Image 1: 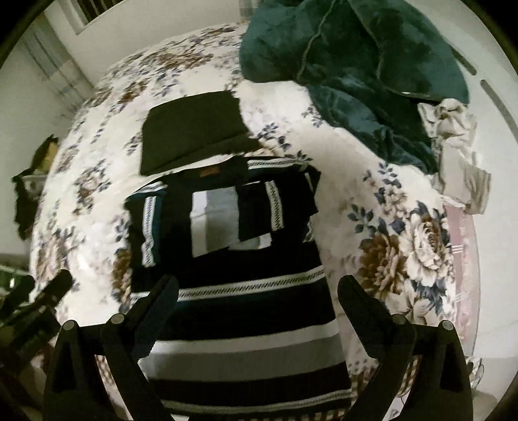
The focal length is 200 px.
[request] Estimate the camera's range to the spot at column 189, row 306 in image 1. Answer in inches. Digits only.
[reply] 11.6
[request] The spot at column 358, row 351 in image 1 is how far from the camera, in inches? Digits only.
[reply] 10.3
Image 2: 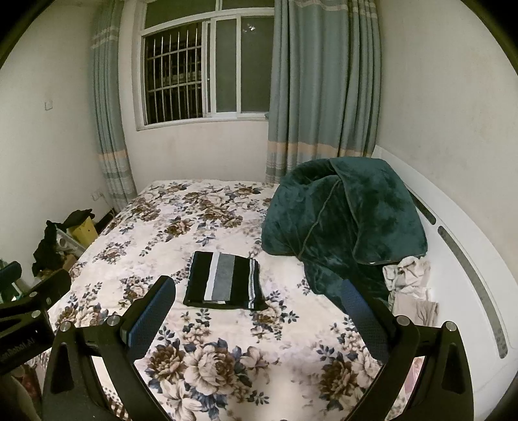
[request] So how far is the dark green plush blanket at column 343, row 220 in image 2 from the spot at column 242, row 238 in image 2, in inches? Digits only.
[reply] 19.7
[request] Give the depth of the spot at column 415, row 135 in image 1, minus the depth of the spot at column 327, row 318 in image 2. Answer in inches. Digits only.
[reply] -11.4
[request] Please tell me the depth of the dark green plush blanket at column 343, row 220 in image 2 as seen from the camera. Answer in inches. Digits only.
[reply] 33.5
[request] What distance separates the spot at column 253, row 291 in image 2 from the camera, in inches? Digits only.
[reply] 28.1
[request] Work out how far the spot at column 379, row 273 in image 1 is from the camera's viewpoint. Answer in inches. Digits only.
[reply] 12.1
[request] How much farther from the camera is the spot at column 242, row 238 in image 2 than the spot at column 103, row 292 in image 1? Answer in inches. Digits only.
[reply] 28.3
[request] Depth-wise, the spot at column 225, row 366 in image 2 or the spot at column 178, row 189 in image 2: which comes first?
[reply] spot at column 225, row 366 in image 2
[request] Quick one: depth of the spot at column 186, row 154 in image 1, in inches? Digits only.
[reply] 15.1
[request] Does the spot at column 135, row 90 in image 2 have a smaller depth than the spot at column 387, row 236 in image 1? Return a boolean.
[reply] false
